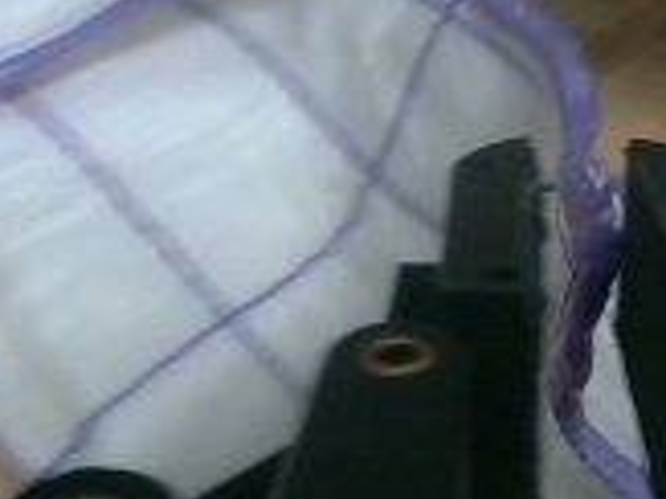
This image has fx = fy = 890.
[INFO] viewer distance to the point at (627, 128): 21.1 cm.
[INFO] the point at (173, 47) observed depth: 20.6 cm.
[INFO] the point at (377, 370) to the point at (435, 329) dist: 0.7 cm.
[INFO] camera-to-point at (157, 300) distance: 16.9 cm.
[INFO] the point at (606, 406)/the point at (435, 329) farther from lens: The point at (606, 406).
